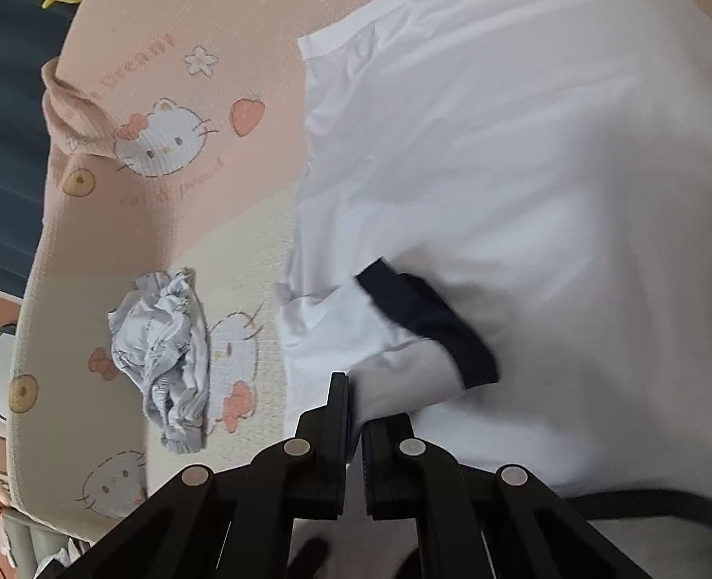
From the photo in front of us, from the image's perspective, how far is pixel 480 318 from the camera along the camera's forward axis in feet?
0.419

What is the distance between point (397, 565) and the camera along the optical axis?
11.1 centimetres

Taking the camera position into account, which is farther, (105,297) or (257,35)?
(105,297)

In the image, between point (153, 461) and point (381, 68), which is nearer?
point (381, 68)

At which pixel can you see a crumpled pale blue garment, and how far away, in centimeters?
[164,348], 29.2 centimeters

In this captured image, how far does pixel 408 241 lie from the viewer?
6.33 inches

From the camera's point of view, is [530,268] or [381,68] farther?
[381,68]

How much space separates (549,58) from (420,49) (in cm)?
11.8

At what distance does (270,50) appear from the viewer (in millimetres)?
329

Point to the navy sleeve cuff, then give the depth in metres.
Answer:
(429, 318), 0.118 metres

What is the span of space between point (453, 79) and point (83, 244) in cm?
53.3

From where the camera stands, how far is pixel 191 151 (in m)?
0.463

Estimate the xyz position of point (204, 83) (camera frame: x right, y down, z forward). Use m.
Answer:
(-0.227, -0.309, 0.377)

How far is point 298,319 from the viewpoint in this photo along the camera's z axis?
0.170m

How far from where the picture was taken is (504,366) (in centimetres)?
11.6

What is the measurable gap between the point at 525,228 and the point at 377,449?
0.109m

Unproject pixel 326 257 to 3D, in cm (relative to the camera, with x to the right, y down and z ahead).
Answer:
(-1.7, -1.9, 18.9)

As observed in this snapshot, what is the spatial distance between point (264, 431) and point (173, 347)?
151mm

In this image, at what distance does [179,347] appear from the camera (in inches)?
11.35

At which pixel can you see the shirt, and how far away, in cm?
(540,166), 13.1 cm
